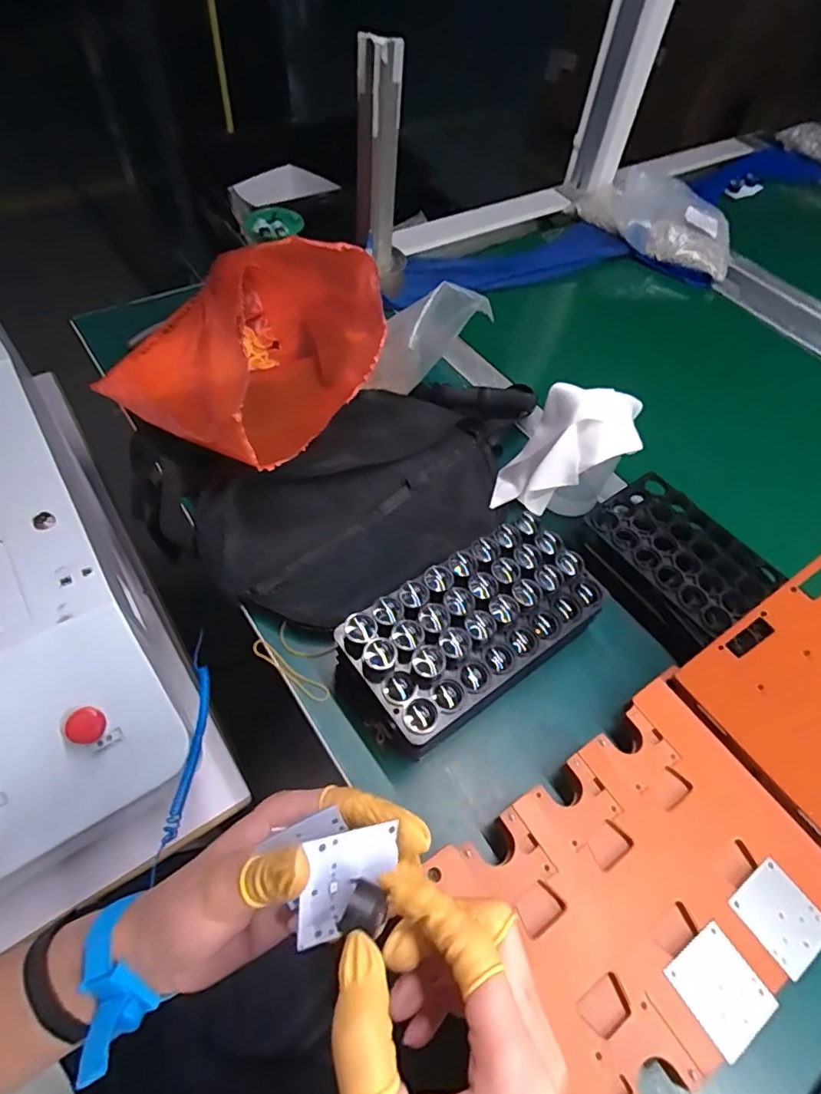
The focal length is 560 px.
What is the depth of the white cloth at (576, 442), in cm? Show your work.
Endpoints: (613, 389), (536, 515)
Physical size: about 13.2 cm
Size in the image = sqrt((613 - 536)^2 + (515 - 389)^2) = 148 px
Distance from the camera = focal length * physical size / size in the image = 560 * 13.2 / 148 = 49.9 cm
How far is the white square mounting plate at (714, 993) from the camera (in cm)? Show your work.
Endpoints: (685, 946), (756, 1036)
Physical size: about 6.5 cm
Size in the image = sqrt((756 - 685)^2 + (1036 - 946)^2) = 115 px
Distance from the camera = focal length * physical size / size in the image = 560 * 6.5 / 115 = 31.7 cm
